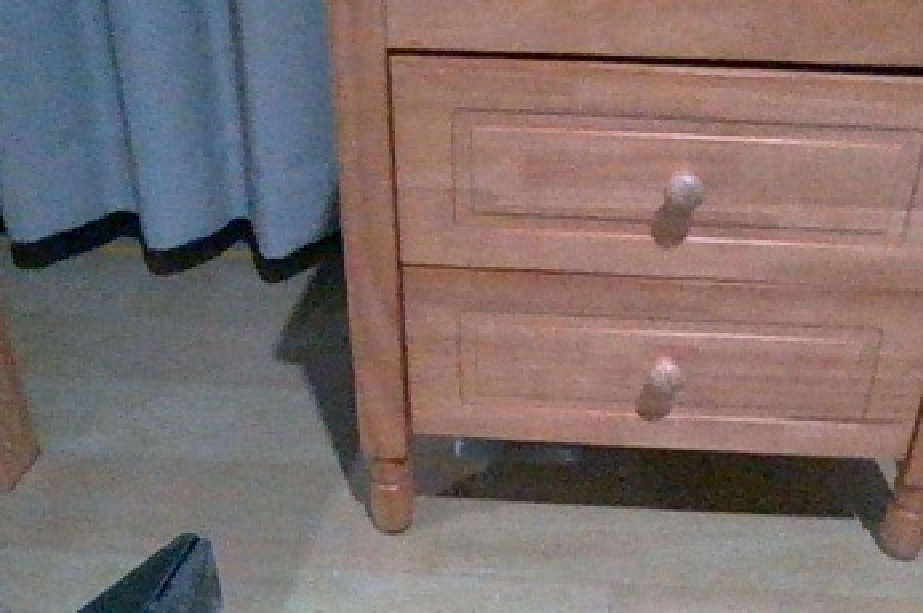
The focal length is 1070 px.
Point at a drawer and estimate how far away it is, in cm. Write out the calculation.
Pixel: (534, 163)
Opposite edges: (686, 276), (696, 69)
Span in pixels = sqrt((696 - 686)^2 + (276 - 69)^2) = 207 px
True span: about 13.4 cm
Distance = focal length * true span / span in pixels = 1070 * 13.4 / 207 = 69.3 cm
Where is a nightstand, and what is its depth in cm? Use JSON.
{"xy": [700, 105], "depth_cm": 64.1}
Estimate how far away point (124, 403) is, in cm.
101.6
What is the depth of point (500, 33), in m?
0.620
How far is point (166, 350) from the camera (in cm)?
110.4
